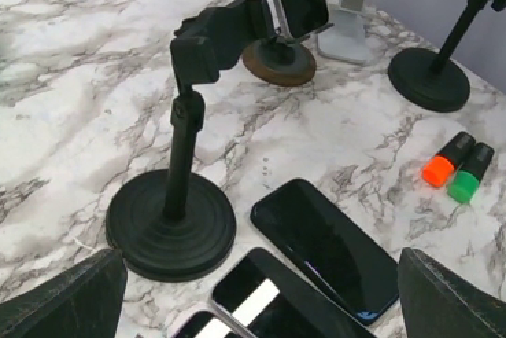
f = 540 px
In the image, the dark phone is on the right.
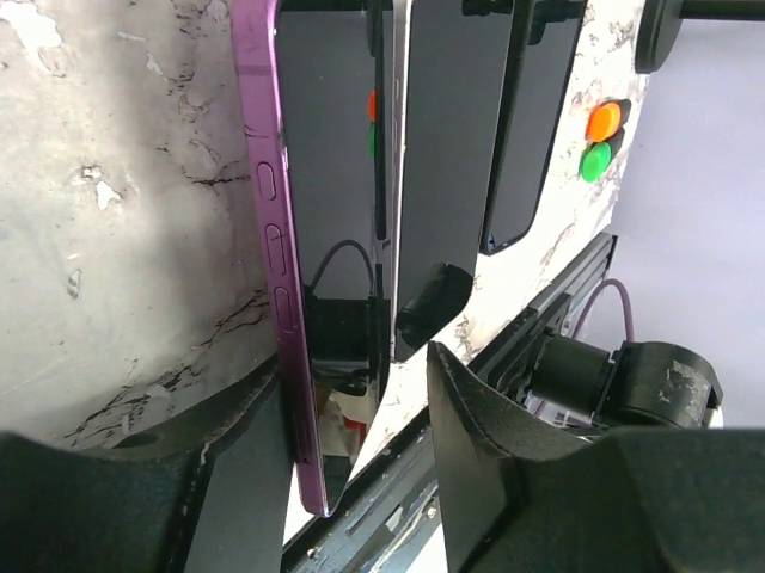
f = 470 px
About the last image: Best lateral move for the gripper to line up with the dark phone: right.
